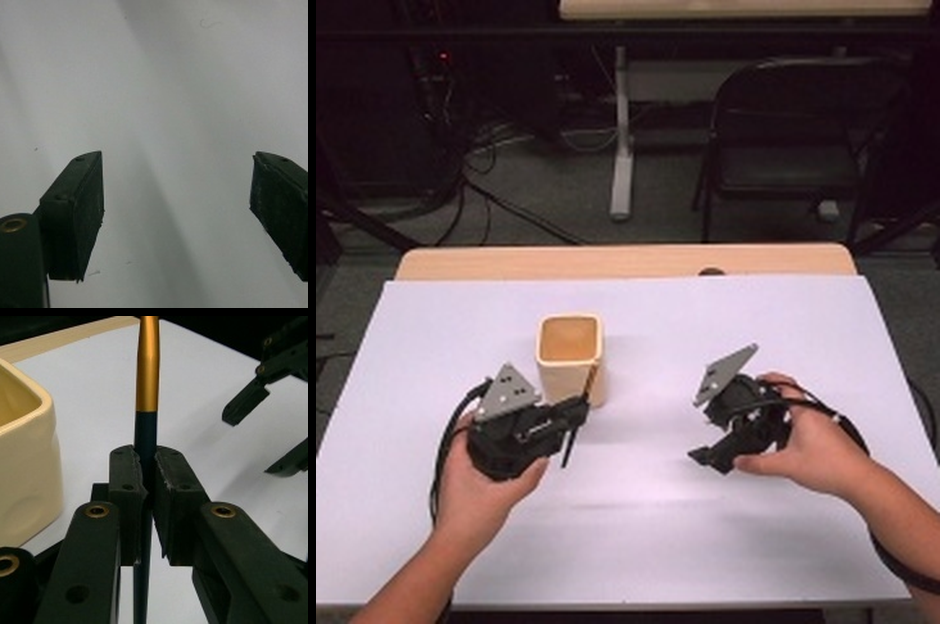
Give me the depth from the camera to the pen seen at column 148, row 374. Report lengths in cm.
8.7 cm

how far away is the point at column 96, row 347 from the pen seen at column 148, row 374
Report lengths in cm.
40.0 cm

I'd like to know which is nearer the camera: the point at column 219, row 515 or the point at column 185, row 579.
the point at column 219, row 515

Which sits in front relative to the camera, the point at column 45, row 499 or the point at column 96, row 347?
the point at column 45, row 499

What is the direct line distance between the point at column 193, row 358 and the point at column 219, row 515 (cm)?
43.8 cm

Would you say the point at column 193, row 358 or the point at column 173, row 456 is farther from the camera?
the point at column 193, row 358

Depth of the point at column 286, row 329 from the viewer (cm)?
21.8 cm

